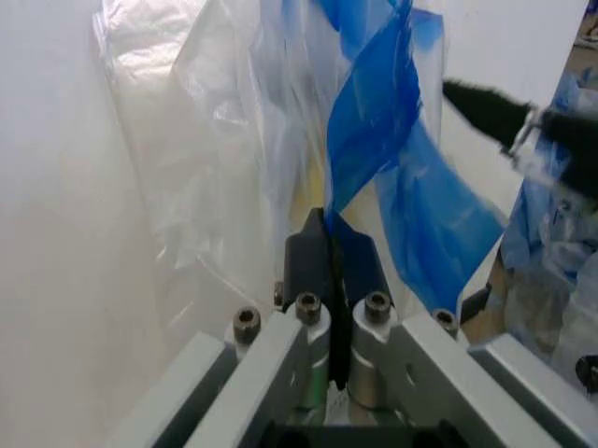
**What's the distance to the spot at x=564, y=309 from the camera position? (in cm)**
59.2 cm

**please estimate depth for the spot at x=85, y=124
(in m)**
0.217 m

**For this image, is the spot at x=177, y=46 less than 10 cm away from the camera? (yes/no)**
no

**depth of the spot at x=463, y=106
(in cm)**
20.2 cm

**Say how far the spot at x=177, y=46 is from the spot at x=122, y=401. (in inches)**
11.1 in

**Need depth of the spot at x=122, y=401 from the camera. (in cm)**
32.1 cm

